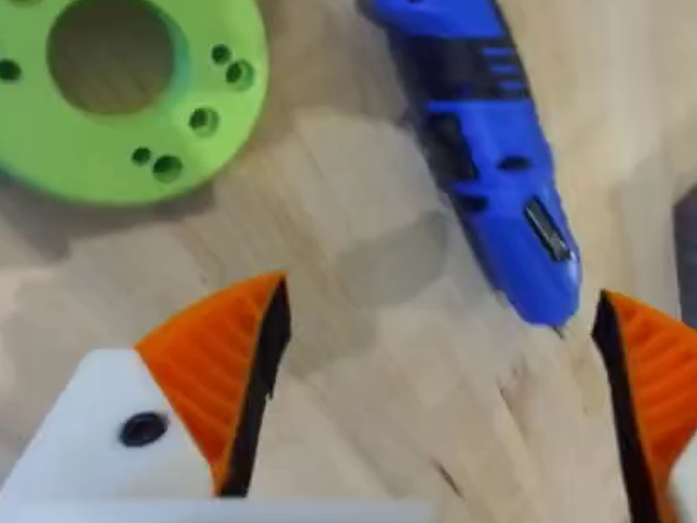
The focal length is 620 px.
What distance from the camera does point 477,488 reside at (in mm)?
423

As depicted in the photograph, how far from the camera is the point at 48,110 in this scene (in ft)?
0.599

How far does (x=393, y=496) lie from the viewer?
376mm

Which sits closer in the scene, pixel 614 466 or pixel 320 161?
pixel 320 161

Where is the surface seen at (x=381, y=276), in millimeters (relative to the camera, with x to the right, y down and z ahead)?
(16, 7, 300)

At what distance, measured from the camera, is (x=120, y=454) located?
12.1 cm

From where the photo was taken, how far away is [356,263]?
28.8 centimetres

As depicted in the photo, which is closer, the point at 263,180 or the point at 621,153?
the point at 263,180

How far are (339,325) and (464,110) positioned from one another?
0.119 metres

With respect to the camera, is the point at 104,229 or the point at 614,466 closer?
the point at 104,229

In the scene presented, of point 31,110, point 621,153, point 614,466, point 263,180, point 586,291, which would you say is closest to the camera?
point 31,110

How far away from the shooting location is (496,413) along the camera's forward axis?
1.310 feet

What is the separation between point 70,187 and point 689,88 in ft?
1.162

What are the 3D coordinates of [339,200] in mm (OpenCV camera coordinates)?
(-3, -26, 269)

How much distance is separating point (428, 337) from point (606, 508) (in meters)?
0.355

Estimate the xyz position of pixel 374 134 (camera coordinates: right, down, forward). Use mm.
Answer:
(12, -54, 263)

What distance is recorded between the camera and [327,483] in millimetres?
340

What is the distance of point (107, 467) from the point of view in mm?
118

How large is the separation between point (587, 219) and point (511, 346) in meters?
0.092

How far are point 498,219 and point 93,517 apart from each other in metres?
0.203

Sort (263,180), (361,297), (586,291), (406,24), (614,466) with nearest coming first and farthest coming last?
(406,24), (263,180), (361,297), (586,291), (614,466)

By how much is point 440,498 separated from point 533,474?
0.317 feet

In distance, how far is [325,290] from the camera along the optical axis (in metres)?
0.286
